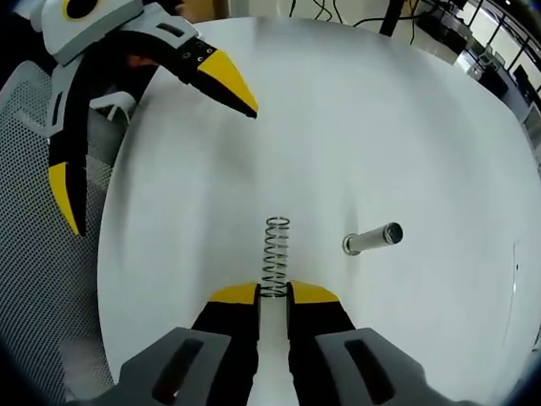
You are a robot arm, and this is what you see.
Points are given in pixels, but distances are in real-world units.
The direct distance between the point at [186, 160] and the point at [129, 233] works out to 8 centimetres.
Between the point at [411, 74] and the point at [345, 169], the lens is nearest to the point at [345, 169].
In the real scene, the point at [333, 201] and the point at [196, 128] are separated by 14 centimetres, point to point.
